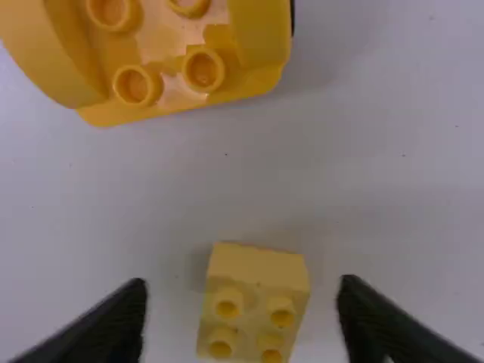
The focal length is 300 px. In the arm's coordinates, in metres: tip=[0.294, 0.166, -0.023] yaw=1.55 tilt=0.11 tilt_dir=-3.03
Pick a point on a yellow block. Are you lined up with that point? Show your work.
Yellow block: pixel (255, 265)
Going straight down, the gripper lands at: (245, 293)
Offset right in the image ≈ 0.004 m
Offset up in the image ≈ 0.009 m
Image right, in the arm's axes = (cos(yaw), sin(yaw)) = (cos(1.55), sin(1.55)) = (0.021, 1.000)
Image up, in the arm's axes = (-sin(yaw), cos(yaw)) = (-1.000, 0.021)
Move = offset right * image right + offset up * image up = 0.004 * (0.021, 1.000) + 0.009 * (-1.000, 0.021) = (-0.009, 0.004) m
Target = tip + move = (0.294, 0.166) + (-0.009, 0.004) = (0.285, 0.170) m
Length of the move = sqrt((-0.009)^2 + 0.004^2) = 0.010 m
Lined up (within 0.02 m)? 0.010 < 0.02, so yes
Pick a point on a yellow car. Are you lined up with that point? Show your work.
Yellow car: pixel (178, 95)
Going straight down, the gripper lands at: (245, 293)
Offset right in the image ≈ -0.014 m
Offset up in the image ≈ 0.062 m
Image right, in the arm's axes = (cos(yaw), sin(yaw)) = (cos(1.55), sin(1.55)) = (0.021, 1.000)
Image up, in the arm's axes = (-sin(yaw), cos(yaw)) = (-1.000, 0.021)
Move = offset right * image right + offset up * image up = -0.014 * (0.021, 1.000) + 0.062 * (-1.000, 0.021) = (-0.062, -0.013) m
Target = tip + move = (0.294, 0.166) + (-0.062, -0.013) = (0.232, 0.153) m
Length of the move = sqrt((-0.062)^2 + (-0.013)^2) = 0.063 m
Lined up (within 0.02 m)? 0.063 >= 0.02, so no
